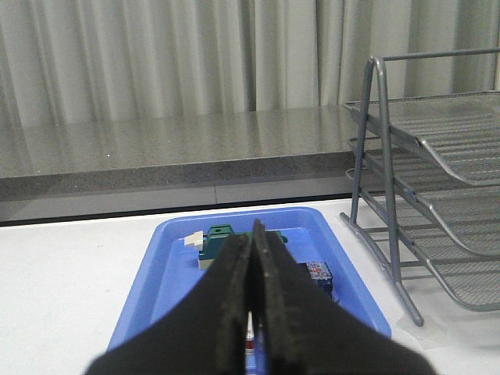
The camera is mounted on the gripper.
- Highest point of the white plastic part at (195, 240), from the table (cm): 4.4
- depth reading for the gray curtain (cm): 124.6
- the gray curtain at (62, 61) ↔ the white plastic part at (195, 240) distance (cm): 100.1
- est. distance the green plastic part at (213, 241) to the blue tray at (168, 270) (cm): 7.9
